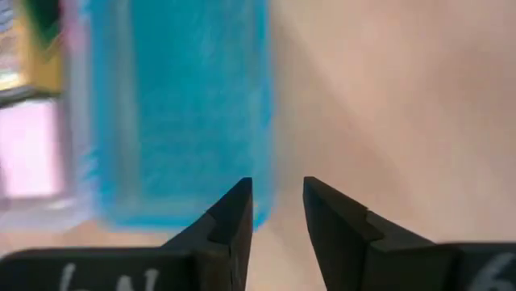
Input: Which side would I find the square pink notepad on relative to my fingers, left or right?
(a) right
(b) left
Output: b
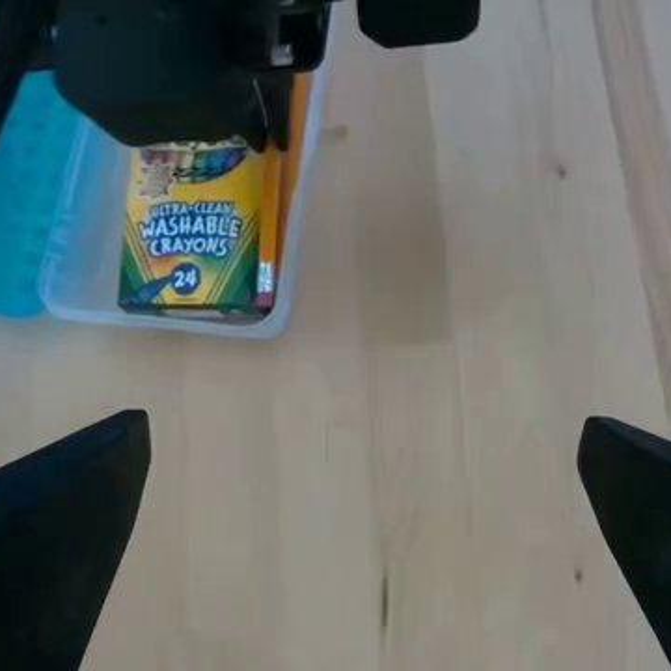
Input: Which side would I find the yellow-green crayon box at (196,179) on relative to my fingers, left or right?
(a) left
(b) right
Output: a
